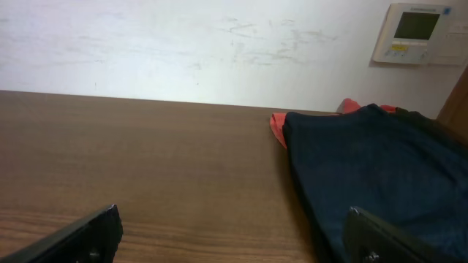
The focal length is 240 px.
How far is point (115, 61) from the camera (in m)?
0.593
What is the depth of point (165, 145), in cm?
45.1
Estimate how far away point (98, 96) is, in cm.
63.9
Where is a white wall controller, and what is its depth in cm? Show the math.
Pixel: (415, 33)
Opposite edges: (381, 31), (444, 36)
Size in the image = √((444 - 381)² + (36 - 31)²) = 63 px
True size ≈ 15.2 cm
Distance from the camera = focal length × true size / size in the image = 240 × 15.2 / 63 = 57.9 cm
